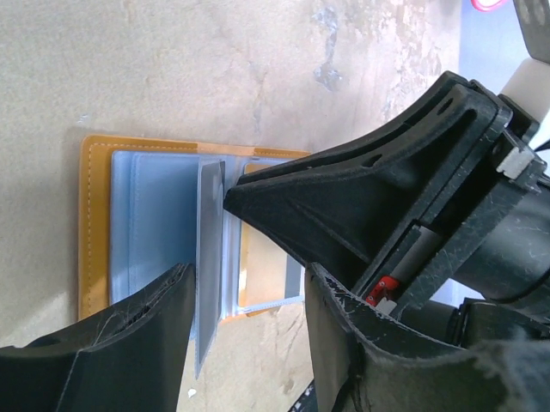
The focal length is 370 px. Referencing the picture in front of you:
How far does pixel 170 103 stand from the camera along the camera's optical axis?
0.17 m

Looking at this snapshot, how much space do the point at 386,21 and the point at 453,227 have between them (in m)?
0.26

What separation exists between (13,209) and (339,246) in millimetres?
131

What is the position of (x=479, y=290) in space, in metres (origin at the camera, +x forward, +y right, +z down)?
(0.161, 0.089, 0.037)

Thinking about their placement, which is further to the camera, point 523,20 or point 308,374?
point 308,374

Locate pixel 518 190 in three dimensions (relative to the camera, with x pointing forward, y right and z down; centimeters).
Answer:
(12.5, 8.2, -0.5)

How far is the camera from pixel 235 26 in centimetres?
19.5

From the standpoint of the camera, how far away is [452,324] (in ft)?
1.26

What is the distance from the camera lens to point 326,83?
27.0 centimetres

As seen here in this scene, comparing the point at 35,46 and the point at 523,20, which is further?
the point at 523,20

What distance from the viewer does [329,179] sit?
0.16m

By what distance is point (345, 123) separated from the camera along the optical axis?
30.1cm

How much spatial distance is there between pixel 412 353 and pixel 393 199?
9.7 centimetres

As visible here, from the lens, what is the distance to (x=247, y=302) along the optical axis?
0.23m

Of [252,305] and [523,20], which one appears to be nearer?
[523,20]

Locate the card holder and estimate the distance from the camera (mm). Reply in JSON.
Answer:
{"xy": [94, 232], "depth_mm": 149}

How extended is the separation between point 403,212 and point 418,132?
0.03m

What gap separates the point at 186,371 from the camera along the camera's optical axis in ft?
0.67
